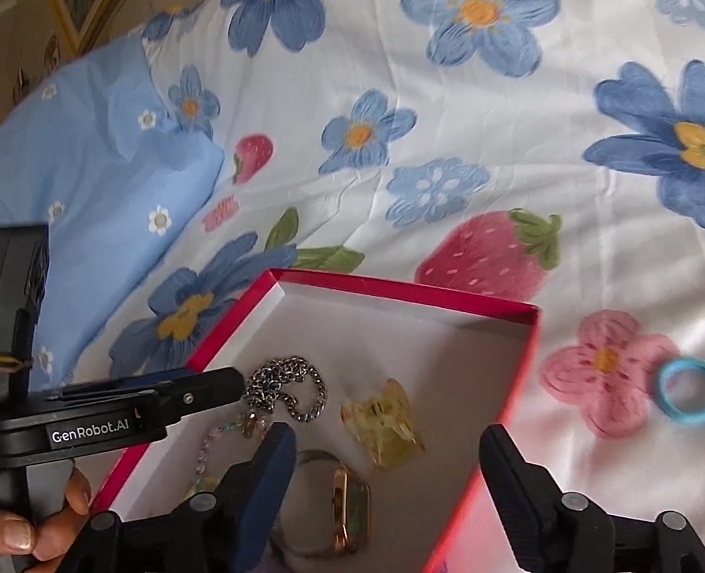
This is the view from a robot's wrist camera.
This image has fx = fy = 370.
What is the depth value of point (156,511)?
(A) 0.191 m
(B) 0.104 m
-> A
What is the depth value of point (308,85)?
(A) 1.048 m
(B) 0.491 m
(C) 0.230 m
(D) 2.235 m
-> B
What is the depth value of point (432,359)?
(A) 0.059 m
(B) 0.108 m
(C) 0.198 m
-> C
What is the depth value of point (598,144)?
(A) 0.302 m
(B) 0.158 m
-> A
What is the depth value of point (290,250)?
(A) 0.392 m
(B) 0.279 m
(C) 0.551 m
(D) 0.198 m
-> A
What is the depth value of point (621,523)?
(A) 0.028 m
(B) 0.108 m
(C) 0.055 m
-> C
